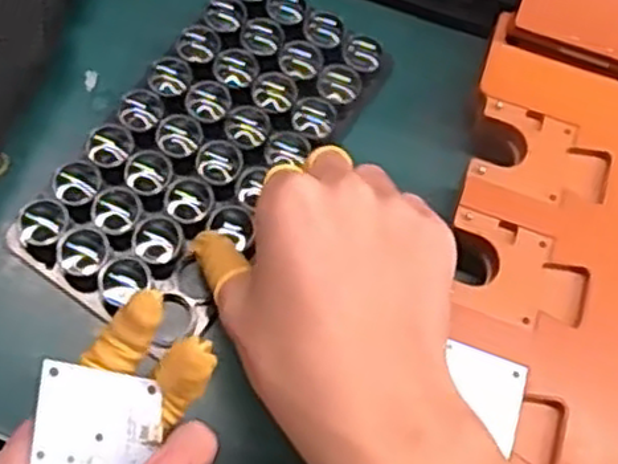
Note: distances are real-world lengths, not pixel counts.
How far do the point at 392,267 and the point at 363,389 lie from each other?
45 mm

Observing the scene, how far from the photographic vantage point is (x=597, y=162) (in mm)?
397

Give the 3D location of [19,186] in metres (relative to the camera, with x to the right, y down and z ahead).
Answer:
(-0.141, -0.022, 0.400)

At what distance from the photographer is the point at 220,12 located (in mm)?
422

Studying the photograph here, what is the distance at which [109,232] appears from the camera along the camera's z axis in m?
0.377

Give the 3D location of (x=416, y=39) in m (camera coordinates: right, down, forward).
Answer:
(0.058, -0.105, 0.449)

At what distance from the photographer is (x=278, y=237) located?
304mm

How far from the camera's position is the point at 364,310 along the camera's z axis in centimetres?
29.3

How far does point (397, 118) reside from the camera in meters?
0.441

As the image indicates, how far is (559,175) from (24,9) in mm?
270

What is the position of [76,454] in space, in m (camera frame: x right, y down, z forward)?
(-0.076, 0.071, 0.280)

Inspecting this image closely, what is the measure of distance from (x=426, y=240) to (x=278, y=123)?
12.0 centimetres

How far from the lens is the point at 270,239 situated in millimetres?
307

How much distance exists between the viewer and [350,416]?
0.920 feet

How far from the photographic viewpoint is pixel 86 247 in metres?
0.373
